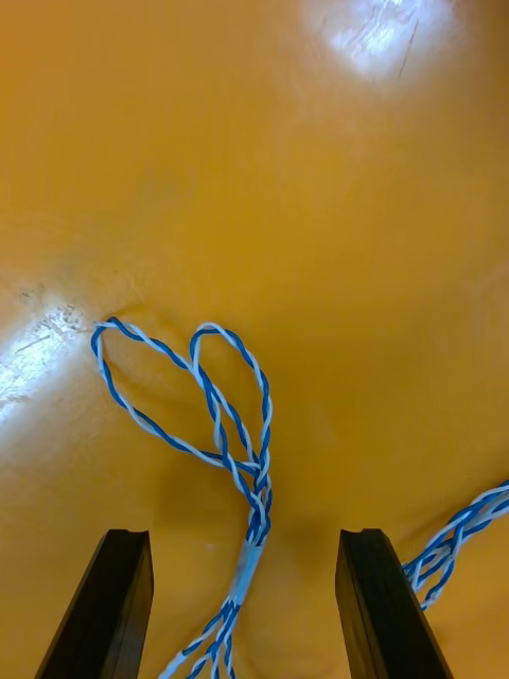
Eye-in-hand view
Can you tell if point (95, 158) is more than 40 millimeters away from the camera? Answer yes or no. Yes
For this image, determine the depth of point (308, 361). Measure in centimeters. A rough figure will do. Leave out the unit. 11
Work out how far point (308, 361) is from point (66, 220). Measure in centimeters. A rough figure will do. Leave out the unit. 7
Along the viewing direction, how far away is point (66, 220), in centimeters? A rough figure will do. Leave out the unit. 10
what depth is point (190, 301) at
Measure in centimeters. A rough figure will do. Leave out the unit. 10
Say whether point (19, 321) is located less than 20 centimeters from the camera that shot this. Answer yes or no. Yes
